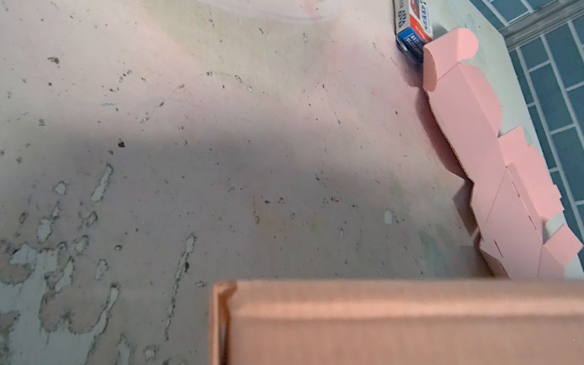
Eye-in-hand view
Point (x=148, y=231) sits 15.4 cm from the camera.
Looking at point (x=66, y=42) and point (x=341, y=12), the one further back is point (x=341, y=12).
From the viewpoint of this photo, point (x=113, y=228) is 14.4 cm away.
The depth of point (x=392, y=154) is 33.7 cm.
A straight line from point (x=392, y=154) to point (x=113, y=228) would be 24.7 cm long.
